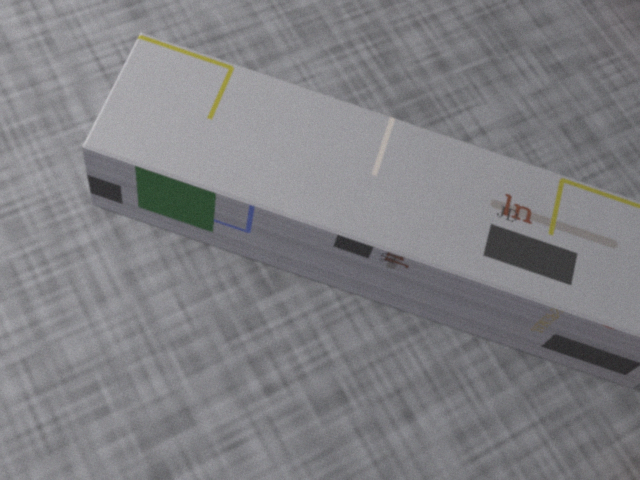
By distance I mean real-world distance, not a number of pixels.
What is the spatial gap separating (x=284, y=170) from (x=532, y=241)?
77 mm

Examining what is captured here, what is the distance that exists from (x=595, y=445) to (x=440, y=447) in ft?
0.17

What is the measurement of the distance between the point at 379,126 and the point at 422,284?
5.0 cm

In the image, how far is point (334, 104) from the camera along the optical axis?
0.28m

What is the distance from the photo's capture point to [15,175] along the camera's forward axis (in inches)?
11.75

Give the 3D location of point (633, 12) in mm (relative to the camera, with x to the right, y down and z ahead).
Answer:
(126, -92, 367)

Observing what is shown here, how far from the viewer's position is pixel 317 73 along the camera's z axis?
33.3 cm

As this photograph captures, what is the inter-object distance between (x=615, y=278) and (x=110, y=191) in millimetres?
156

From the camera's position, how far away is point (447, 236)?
0.880ft

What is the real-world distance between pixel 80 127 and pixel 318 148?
0.290 feet

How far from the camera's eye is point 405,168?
0.907 feet

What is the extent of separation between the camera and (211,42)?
33.2 cm

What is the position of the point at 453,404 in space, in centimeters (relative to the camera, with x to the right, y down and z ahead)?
(4.2, 5.2, 28.6)

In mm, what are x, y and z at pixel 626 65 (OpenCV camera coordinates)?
(119, -68, 355)

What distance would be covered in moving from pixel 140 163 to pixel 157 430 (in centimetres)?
7.9

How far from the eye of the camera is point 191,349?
28.2cm

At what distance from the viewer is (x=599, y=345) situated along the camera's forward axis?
0.906 ft

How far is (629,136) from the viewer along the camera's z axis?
34.0 cm
